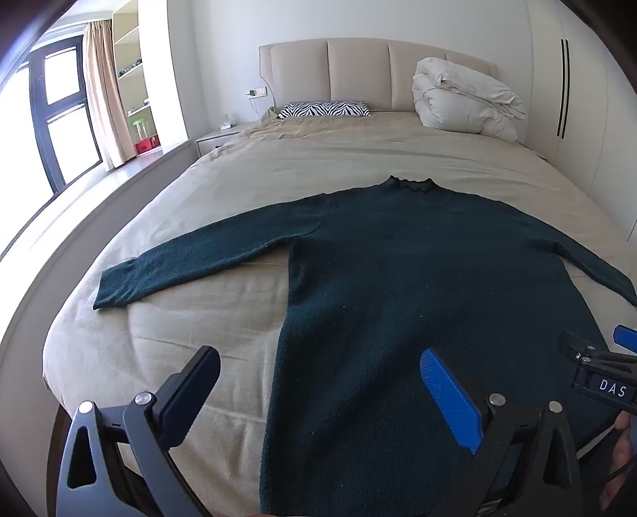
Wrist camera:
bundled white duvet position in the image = 466,100
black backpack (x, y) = No black backpack in this image
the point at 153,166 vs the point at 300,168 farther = The point at 153,166
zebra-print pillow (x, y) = 322,109
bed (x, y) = 246,166
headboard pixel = 358,72
